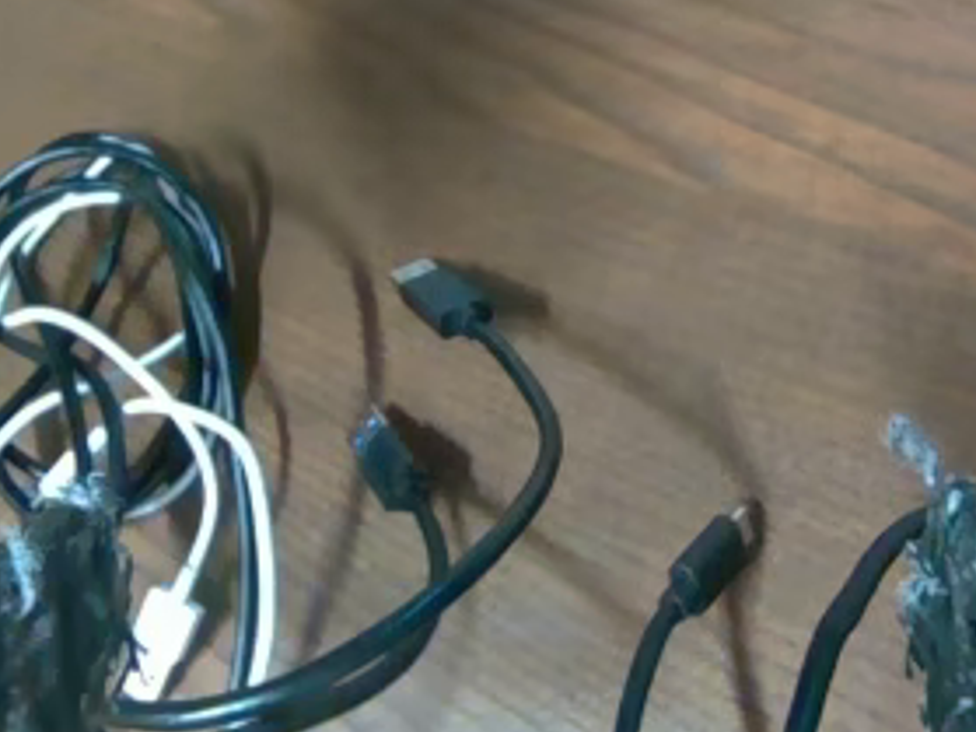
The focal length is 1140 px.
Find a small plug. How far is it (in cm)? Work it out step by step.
Position in the image: (718, 555)
Edges: (677, 601), (759, 509)
Span in pixels = √((759 - 677)² + (601 - 509)²) = 123 px
Real span ≈ 2.7 cm
Depth = focal length · real span / span in pixels = 1140 · 2.7 / 123 = 25.0 cm
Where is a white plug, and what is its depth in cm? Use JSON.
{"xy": [166, 625], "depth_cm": 28.3}
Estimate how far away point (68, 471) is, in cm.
31.4
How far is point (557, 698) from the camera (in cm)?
24.3
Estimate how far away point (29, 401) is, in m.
0.324
